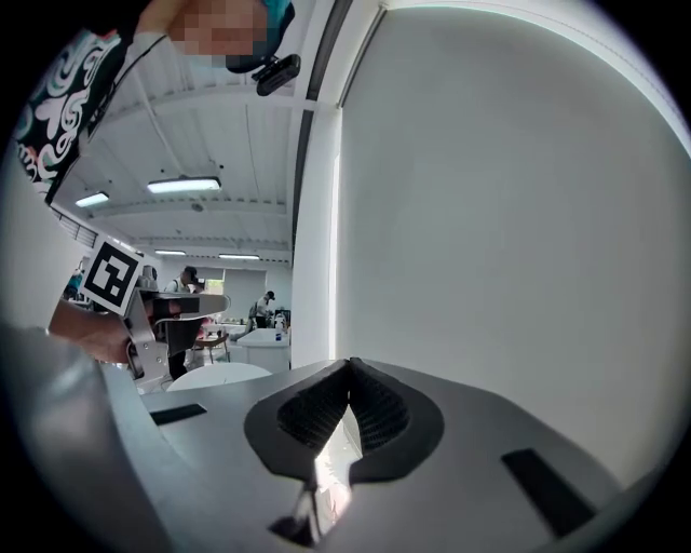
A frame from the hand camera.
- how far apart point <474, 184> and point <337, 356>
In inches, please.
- About 24.5 inches.
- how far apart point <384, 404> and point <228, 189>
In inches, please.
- About 135.2 inches.
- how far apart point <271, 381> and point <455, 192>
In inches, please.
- About 10.2 inches.
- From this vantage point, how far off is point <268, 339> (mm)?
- About 1580 millimeters.
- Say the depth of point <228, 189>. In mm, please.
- About 2278 millimeters.
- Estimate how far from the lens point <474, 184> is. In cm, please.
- About 14.7 centimeters.
